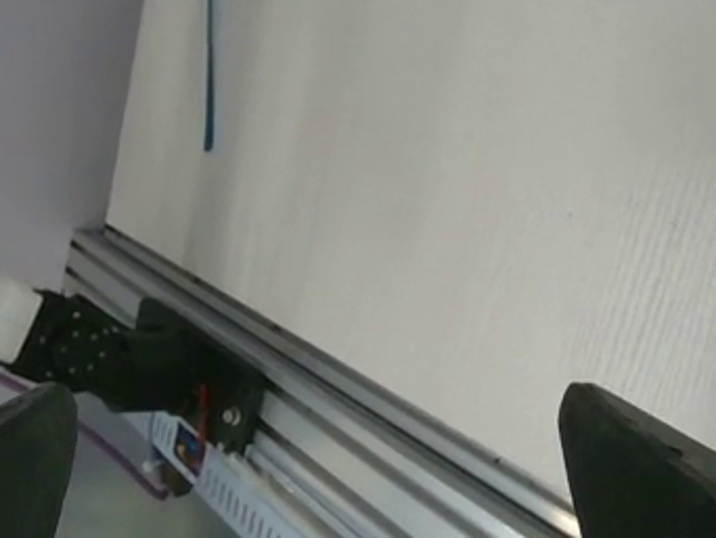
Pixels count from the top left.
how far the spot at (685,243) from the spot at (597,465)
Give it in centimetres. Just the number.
23.6
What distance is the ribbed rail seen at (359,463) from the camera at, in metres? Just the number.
0.499
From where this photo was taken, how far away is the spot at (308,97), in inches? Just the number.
21.9
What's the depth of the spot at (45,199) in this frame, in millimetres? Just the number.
858
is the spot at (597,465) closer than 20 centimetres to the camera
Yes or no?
Yes.
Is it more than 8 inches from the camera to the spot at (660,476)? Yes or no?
No.
